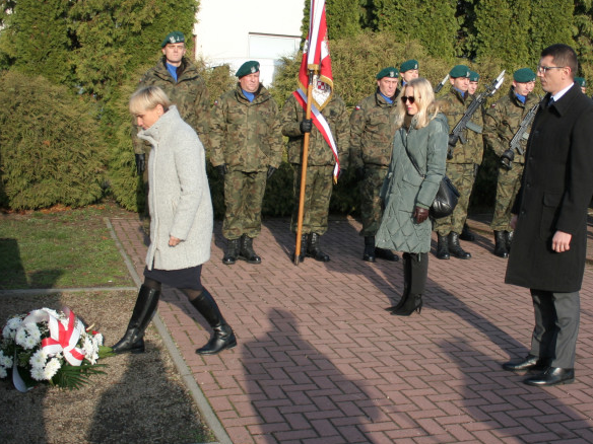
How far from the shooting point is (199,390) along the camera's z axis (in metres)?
5.11

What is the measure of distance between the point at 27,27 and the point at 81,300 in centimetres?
1057

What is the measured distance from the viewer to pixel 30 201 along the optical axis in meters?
11.3

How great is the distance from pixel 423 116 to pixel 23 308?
12.1ft

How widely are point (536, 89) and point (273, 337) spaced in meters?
11.3

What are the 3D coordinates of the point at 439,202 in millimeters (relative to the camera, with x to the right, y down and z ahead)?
(1185, -164, 6510)

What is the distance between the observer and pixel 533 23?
63.7 feet

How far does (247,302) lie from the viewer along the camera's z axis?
7.22 m

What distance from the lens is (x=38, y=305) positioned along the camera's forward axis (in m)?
6.87

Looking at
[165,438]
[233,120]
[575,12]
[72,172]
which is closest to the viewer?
[165,438]

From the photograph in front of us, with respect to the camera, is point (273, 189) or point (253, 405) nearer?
point (253, 405)

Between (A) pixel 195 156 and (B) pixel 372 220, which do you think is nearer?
(A) pixel 195 156

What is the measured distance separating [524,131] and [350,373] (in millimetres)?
5306

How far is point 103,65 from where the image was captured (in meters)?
16.0

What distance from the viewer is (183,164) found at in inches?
212

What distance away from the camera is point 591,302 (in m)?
7.71

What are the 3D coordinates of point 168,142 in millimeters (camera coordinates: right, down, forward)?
(-863, -540, 5389)

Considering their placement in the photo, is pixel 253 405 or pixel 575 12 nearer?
pixel 253 405

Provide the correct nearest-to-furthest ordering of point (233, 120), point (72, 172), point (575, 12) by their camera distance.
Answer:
point (233, 120) < point (72, 172) < point (575, 12)

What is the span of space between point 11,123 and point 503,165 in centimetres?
662

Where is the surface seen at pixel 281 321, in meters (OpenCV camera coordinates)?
(-0.12, 0.83, 6.65)

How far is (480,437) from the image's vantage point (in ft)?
15.0

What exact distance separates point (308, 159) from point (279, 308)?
8.51 ft
